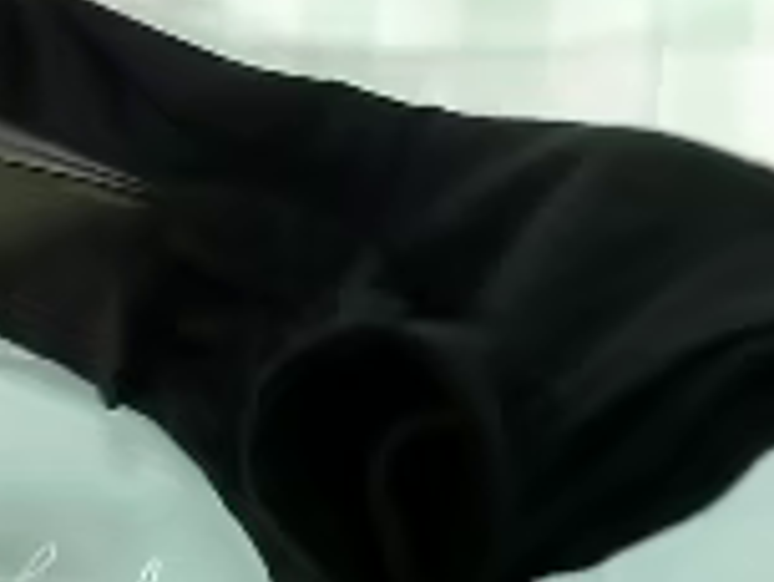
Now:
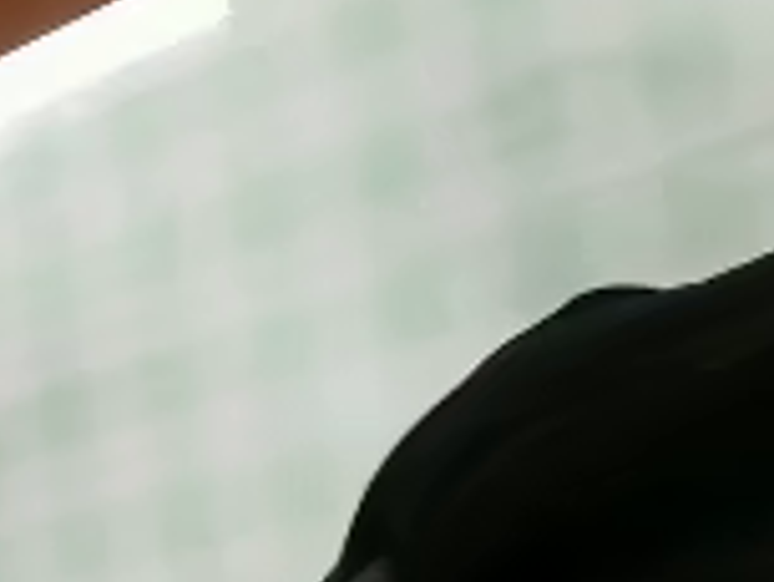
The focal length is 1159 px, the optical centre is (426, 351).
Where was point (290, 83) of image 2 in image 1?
out of view
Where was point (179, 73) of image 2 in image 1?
out of view
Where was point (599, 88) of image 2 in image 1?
out of view
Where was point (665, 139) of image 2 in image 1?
out of view
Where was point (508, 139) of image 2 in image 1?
out of view
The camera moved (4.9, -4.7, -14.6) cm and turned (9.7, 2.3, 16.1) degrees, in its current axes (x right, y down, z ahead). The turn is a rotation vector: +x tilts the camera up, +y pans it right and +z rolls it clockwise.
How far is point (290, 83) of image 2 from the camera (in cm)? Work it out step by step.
Match in image 1: out of view, so can't triangulate
Depth by eye ≈ 64.9 cm
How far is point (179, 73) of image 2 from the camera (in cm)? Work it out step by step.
Match in image 1: out of view, so can't triangulate
Depth by eye ≈ 68.0 cm
